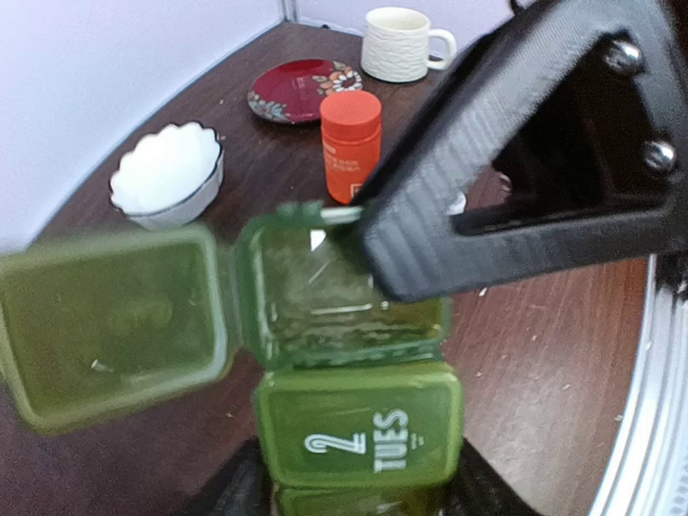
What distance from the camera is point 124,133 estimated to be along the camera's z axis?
45.5 centimetres

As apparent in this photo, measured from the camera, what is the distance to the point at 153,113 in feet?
1.537

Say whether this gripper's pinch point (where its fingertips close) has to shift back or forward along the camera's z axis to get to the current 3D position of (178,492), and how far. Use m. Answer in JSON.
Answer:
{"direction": "forward", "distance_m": 0.144}

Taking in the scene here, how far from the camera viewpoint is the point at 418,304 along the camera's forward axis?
0.066m

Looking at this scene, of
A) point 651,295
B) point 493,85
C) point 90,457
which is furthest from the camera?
point 651,295

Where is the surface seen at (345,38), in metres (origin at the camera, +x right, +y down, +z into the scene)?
(-0.014, -0.405, 0.549)

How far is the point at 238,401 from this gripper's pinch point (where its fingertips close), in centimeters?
21.5

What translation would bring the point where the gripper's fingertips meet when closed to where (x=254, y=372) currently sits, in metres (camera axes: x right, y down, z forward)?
(-0.085, 0.034, 0.195)

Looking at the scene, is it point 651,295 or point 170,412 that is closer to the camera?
point 170,412

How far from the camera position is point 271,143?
0.416 meters

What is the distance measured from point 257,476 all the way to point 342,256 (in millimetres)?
57

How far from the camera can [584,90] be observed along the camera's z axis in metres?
0.062

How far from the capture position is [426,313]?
67mm

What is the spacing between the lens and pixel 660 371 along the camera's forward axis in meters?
0.271

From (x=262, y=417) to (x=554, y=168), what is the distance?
0.102 meters

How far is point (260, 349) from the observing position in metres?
0.068

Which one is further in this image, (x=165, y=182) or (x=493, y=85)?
(x=165, y=182)

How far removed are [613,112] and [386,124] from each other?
399 mm

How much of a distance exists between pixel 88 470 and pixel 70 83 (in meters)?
0.468

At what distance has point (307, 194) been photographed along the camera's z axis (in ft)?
1.234

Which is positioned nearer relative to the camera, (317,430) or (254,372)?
(317,430)

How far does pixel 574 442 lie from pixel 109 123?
0.692 m

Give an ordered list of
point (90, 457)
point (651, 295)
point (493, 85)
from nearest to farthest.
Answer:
point (493, 85)
point (90, 457)
point (651, 295)

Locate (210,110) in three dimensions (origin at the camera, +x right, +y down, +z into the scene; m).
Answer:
(-0.205, -0.226, 0.457)

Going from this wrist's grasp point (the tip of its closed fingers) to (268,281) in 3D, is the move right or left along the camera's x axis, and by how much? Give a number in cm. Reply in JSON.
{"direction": "left", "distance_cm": 1.7}

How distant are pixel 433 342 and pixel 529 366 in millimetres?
266

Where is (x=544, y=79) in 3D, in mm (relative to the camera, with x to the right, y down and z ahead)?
(33, -32, 50)
